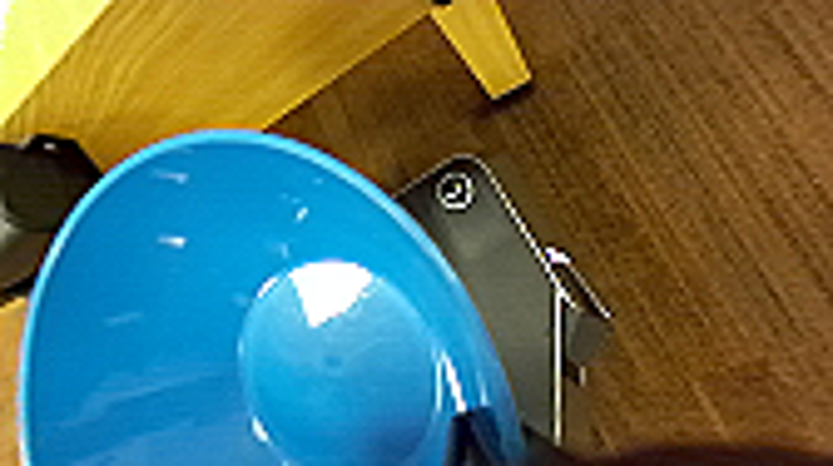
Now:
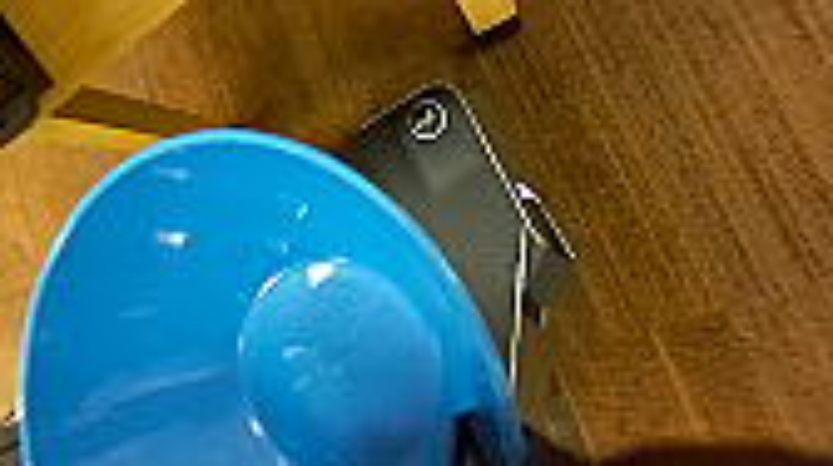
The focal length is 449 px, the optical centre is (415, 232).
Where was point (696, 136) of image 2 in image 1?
[717, 185]
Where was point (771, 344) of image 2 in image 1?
[818, 391]
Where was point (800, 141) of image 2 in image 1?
[823, 186]
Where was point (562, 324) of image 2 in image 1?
[599, 374]
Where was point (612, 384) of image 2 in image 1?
[656, 434]
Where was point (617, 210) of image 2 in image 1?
[645, 259]
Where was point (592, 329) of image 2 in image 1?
[631, 379]
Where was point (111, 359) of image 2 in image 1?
moved
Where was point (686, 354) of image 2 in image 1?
[730, 403]
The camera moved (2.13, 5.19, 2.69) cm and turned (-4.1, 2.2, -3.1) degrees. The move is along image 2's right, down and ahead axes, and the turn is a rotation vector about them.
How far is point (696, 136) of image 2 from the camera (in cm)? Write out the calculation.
In image 1: (717, 185)
Lens distortion: small
With the camera's turn undone = (717, 185) rotated by (4.1, -2.2, 3.1) degrees = (698, 170)
Parallax in y = 170 - 136 = 34 px
Pixels from centre = 170 - 232 = -62 px
Depth = (focal length · move down - pixels from centre · move ahead) / parallax = (449 · 5.19 - (-62) · 2.69) / 34 = (2330.31 - (-166.78)) / 34 = 2497.09 / 34 = 73.4 cm
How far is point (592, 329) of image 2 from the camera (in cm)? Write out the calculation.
In image 1: (631, 379)
Lens distortion: small
With the camera's turn undone = (631, 379) rotated by (4.1, -2.2, 3.1) degrees = (599, 353)
Parallax in y = 353 - 329 = 24 px
Pixels from centre = 353 - 232 = 121 px
Depth = (focal length · move down - pixels from centre · move ahead) / parallax = (449 · 5.19 - 121 · 2.69) / 24 = (2330.31 - 325.49) / 24 = 2004.82 / 24 = 83.5 cm
